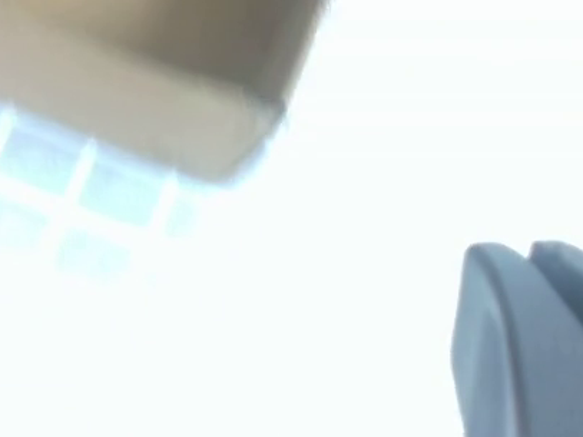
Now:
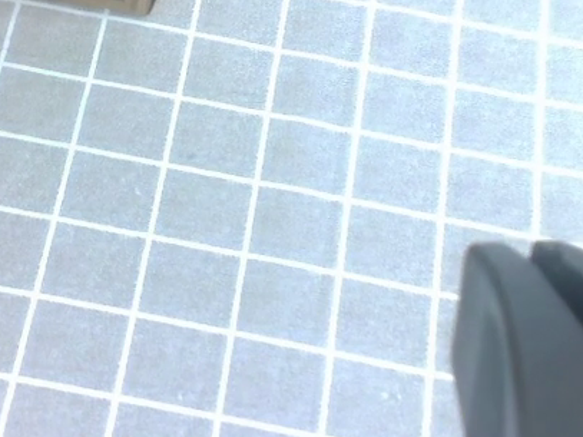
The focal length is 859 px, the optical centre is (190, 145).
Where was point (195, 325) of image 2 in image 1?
out of view
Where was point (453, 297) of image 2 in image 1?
out of view
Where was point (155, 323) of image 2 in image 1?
out of view
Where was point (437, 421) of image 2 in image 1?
out of view
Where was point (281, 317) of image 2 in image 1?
out of view
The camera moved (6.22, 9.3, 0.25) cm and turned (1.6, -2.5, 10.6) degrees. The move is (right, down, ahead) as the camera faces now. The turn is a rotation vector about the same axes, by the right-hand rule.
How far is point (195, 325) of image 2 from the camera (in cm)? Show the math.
Same point in image 1: out of view, so can't triangulate
Depth ≈ 41.5 cm
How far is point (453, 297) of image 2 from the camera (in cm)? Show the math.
Same point in image 1: out of view, so can't triangulate
Depth ≈ 42.9 cm
